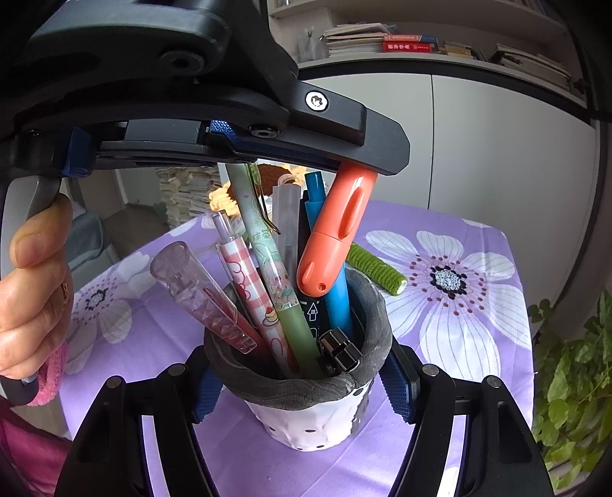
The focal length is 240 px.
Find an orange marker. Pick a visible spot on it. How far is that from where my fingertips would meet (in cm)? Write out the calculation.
Where the fingertips would meet: pixel (305, 326), depth ≈ 12.9 cm
Orange marker: pixel (336, 233), depth ≈ 7.5 cm
Ahead = object depth − fingertip depth = 7.5 − 12.9 = -5.4 cm
Right of the fingertips ≈ 0.9 cm
Down from the fingertips ≈ -4.6 cm
Straight-line distance = √(ahead² + right² + down²) = √((-5.4)² + 0.9² + (-4.6)²) = 7.2 cm
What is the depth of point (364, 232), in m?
0.342
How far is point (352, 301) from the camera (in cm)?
10.2
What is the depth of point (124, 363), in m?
0.166
